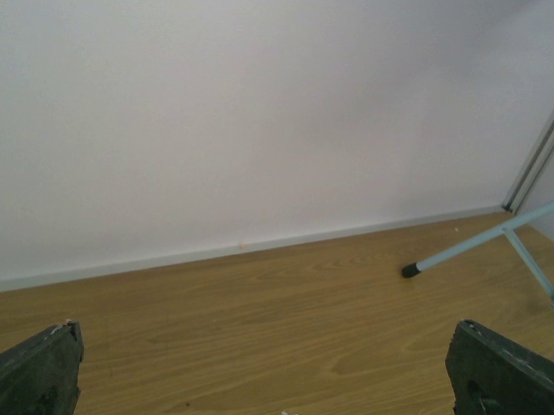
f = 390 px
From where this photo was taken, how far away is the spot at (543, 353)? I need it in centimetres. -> approx. 53.5 centimetres
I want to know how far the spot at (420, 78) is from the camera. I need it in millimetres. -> approx. 609 millimetres
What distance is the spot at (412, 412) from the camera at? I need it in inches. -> approx. 17.2 inches
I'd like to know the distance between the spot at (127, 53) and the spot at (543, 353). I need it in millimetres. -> approx. 647 millimetres
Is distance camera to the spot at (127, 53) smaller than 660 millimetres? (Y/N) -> Y
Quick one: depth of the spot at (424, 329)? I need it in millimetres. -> approx. 539 millimetres
